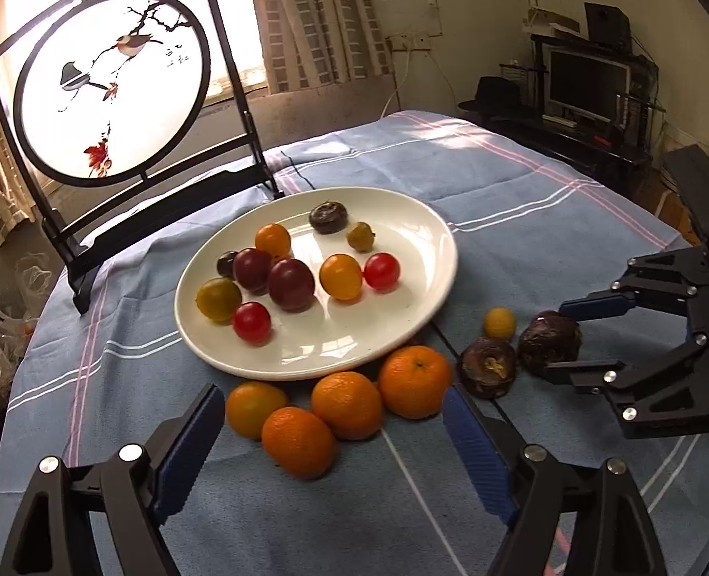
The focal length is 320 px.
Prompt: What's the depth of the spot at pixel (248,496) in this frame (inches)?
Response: The depth is 6.0 in.

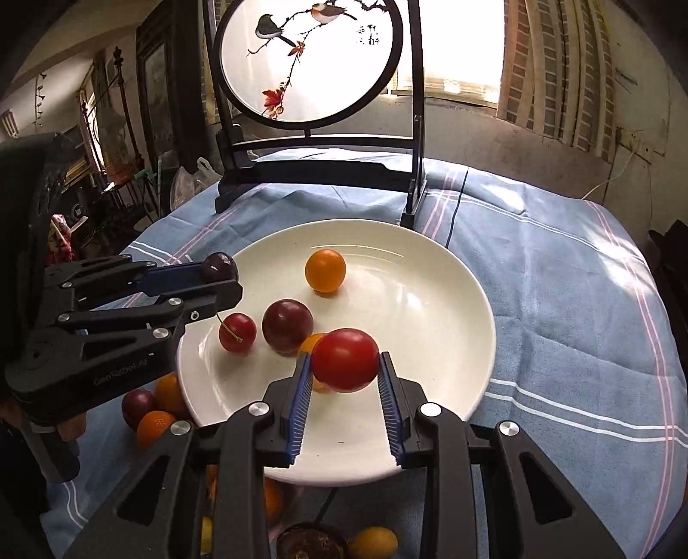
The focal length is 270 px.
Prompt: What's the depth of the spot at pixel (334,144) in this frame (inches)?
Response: The depth is 13.6 in.

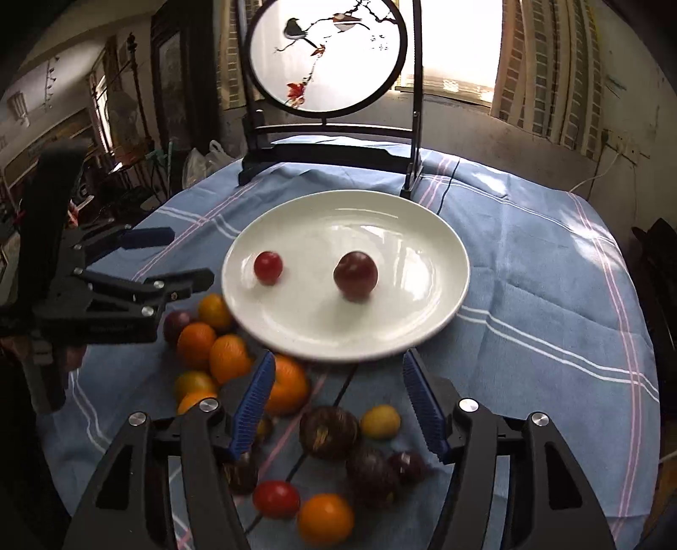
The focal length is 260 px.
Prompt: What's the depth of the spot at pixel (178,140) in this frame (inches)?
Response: The depth is 50.8 in.

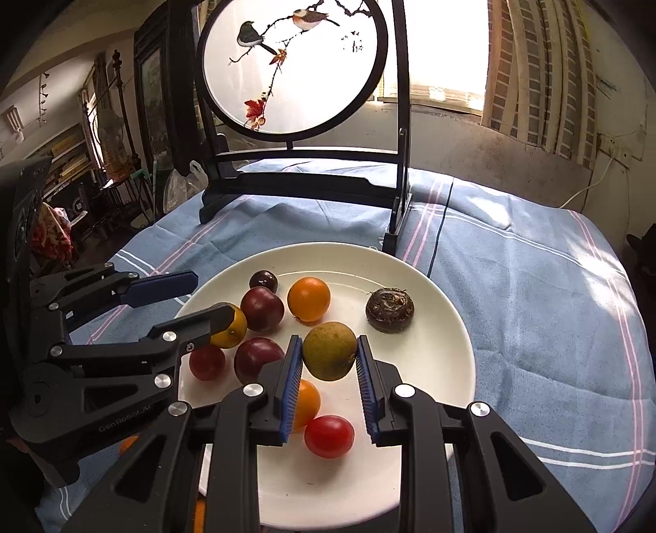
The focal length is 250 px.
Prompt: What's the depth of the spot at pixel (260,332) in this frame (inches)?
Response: The depth is 8.8 in.

